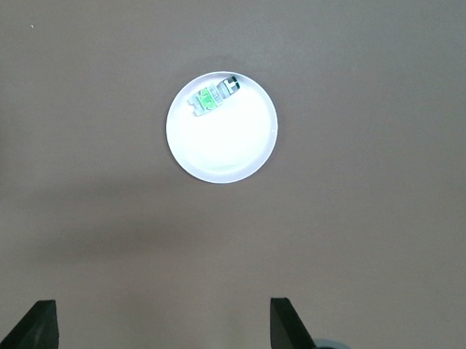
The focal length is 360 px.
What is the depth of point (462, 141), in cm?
61.6
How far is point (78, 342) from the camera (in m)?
0.681
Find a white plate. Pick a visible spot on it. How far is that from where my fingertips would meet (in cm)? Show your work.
Where the fingertips would meet: at (164, 305), depth: about 16.4 cm
White plate: at (221, 146), depth: about 61.9 cm
Ahead = object depth - fingertip depth = 61.9 - 16.4 = 45.5 cm
Right of the fingertips: about 6.9 cm
Down from the fingertips: about -10.6 cm
Straight-line distance = sqrt(ahead^2 + right^2 + down^2) = sqrt(45.5^2 + 6.9^2 + (-10.6)^2) = 47.2 cm
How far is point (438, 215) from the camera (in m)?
0.639
